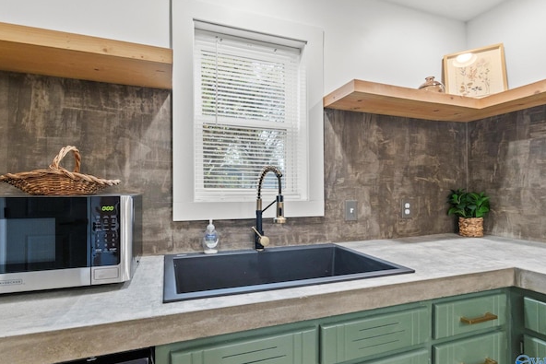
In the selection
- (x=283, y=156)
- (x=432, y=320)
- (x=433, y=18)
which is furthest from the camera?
(x=433, y=18)

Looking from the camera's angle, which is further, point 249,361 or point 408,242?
point 408,242

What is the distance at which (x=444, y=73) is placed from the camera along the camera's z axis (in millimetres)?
2189

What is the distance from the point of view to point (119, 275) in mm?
1032

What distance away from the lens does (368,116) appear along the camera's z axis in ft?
6.40

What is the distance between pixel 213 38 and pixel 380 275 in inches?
58.5

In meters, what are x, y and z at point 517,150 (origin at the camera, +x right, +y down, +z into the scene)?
(1.60, -0.21, 1.95)

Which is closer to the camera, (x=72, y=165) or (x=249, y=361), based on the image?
(x=249, y=361)

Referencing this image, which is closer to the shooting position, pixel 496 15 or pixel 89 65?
pixel 89 65

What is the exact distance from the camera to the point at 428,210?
2.13 meters

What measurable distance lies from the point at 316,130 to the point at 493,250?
118cm

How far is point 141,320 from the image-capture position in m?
0.83

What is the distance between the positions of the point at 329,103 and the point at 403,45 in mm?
826

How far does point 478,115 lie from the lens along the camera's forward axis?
2.05 m

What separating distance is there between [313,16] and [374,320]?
170cm

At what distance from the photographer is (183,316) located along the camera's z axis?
0.86 meters

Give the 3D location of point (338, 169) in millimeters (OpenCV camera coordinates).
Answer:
(411, -81, 1874)

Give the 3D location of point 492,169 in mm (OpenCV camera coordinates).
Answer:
(1543, -92, 2108)

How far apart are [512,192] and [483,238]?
1.17 ft

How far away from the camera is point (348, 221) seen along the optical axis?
189 centimetres

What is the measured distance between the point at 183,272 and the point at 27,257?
2.00 ft

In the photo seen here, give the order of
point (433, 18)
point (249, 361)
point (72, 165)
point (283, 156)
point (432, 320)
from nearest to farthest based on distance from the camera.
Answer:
point (249, 361) → point (432, 320) → point (72, 165) → point (283, 156) → point (433, 18)

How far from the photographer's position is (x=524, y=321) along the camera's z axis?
127cm
